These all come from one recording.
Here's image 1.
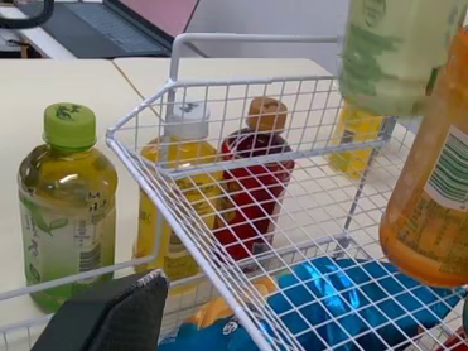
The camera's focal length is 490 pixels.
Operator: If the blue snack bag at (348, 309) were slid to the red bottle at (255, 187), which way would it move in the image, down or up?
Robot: Up
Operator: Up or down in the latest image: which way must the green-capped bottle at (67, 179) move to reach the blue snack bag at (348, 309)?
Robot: Down
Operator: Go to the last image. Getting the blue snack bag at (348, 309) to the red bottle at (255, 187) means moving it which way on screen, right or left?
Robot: Left
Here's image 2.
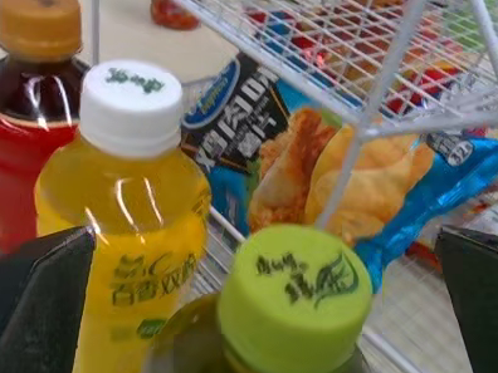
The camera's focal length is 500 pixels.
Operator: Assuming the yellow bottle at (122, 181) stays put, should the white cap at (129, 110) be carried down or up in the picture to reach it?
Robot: Down
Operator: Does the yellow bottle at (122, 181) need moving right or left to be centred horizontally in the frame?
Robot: Right
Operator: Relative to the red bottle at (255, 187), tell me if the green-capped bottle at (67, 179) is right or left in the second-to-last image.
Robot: Left
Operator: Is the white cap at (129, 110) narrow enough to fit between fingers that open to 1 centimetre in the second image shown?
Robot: No
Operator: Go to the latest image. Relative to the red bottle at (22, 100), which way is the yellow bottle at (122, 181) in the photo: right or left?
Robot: Right
